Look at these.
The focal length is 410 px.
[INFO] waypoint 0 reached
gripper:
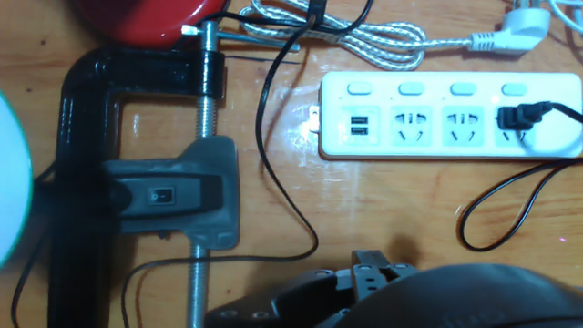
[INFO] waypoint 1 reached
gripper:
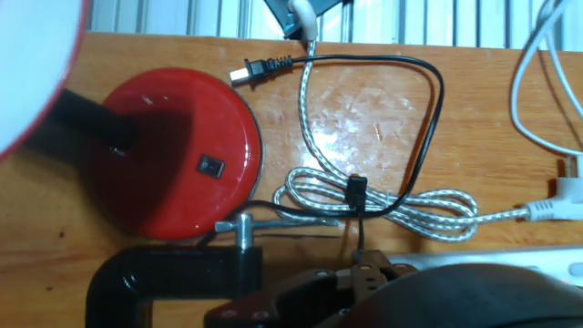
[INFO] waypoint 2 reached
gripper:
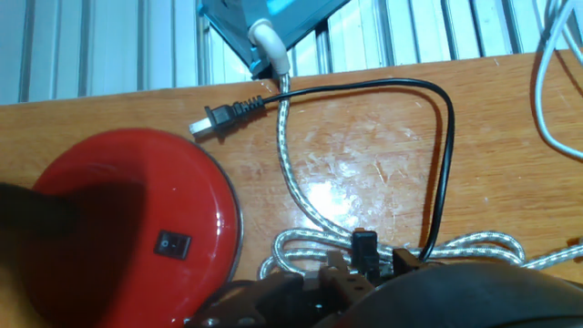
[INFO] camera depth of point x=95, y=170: 26.4 centimetres.
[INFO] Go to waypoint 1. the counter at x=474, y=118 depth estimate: 35.1 centimetres.
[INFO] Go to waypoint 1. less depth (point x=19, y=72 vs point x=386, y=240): Point x=19, y=72.
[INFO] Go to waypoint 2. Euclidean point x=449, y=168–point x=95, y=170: 22.4 centimetres.
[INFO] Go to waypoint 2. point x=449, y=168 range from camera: 25.8 centimetres.
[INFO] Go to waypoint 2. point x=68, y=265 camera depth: 25.1 centimetres.
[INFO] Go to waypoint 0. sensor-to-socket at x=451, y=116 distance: 27.2 centimetres.
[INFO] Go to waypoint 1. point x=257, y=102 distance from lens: 35.5 centimetres.
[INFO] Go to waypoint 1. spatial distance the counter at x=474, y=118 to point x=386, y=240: 12.8 centimetres.
